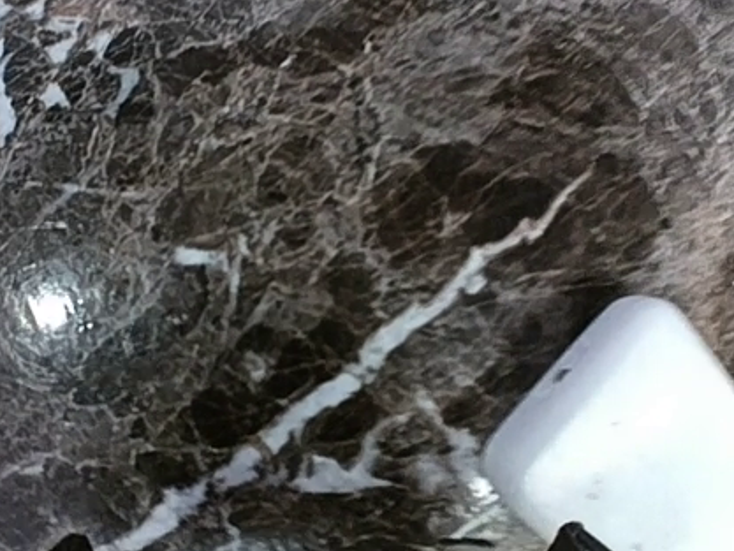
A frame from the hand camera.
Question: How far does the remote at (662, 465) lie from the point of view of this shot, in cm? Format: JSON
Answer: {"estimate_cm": 11.4}

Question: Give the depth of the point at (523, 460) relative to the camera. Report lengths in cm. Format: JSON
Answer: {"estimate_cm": 11.1}

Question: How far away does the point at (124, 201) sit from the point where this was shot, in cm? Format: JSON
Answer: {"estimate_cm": 11.9}

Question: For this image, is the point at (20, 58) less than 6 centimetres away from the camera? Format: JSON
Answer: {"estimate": false}

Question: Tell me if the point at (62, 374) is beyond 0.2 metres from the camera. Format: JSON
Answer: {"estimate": false}

